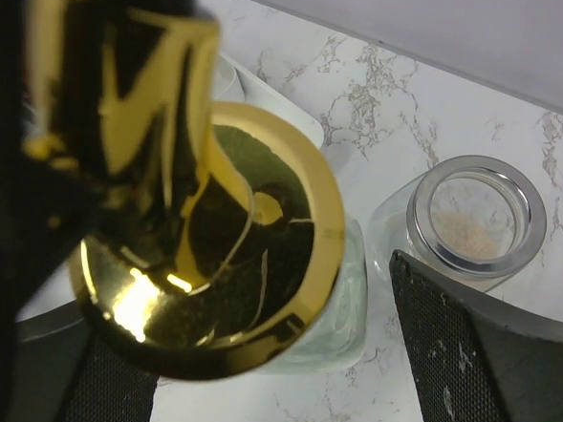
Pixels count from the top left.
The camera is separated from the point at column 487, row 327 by 3 in.
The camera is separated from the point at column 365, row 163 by 13 in.
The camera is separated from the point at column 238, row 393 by 11 in.
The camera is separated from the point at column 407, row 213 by 8 in.
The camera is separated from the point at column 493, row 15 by 11 in.
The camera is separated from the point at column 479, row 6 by 11 in.
